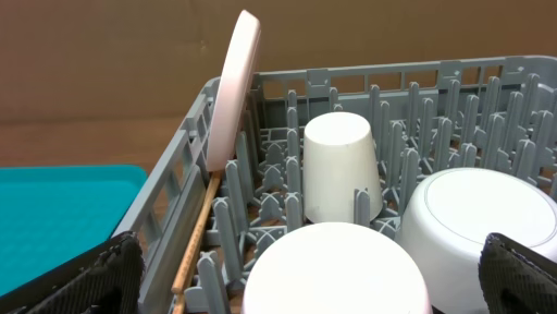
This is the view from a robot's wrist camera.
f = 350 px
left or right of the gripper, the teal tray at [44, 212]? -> Left
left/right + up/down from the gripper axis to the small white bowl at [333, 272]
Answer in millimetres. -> Right 12 mm / down 83 mm
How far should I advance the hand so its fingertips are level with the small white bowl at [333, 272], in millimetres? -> 69 mm
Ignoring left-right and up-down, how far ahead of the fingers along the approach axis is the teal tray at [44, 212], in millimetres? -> 249 mm
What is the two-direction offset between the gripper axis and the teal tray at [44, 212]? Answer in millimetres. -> Left 308 mm / down 190 mm
